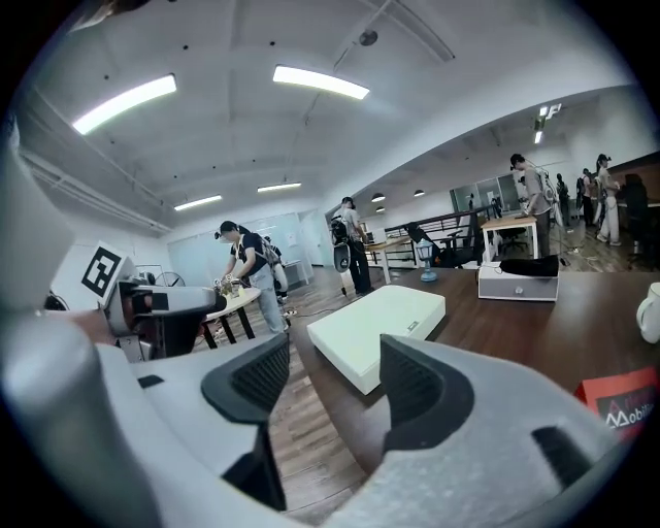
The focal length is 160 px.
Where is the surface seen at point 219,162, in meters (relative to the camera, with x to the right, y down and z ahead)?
(-2.874, -2.465, 3.083)

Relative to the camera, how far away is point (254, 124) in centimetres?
239.4

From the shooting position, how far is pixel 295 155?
152.22 inches

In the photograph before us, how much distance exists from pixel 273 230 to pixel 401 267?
3.943m

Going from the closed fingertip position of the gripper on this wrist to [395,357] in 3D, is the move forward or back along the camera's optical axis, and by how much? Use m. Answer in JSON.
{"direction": "back", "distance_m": 0.036}

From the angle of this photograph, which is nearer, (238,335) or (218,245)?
(238,335)

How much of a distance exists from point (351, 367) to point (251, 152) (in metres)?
4.630

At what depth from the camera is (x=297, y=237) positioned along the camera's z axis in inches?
202.93

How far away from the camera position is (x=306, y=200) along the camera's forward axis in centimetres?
524.7

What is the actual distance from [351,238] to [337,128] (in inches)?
111.84

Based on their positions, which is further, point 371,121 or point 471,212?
point 371,121

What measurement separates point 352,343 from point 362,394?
0.102m

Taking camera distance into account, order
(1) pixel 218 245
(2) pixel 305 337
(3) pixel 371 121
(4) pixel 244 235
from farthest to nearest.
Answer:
(1) pixel 218 245 → (3) pixel 371 121 → (4) pixel 244 235 → (2) pixel 305 337

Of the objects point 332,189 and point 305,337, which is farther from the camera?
point 332,189

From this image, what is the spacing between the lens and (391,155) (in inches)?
105.43

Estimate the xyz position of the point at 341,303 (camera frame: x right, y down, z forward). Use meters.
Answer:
(0.174, 0.756, 2.537)

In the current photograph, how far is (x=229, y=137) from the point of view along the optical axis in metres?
2.475

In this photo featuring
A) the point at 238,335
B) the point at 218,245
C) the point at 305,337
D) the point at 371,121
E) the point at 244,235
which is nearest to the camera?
the point at 305,337

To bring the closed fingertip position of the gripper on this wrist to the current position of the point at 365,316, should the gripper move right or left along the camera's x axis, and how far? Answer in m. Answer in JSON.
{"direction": "right", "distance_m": 0.099}

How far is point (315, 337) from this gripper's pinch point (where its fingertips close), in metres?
0.327

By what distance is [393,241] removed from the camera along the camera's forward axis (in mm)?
2536

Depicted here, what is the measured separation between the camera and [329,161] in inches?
170.52

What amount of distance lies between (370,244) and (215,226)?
461.0cm

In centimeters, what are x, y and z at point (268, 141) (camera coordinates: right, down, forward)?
(-151.0, -281.2, 306.7)

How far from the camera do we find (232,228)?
1714mm

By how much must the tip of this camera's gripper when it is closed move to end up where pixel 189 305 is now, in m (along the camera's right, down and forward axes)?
(-0.153, 0.000, 0.028)

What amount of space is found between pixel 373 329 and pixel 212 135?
4144mm
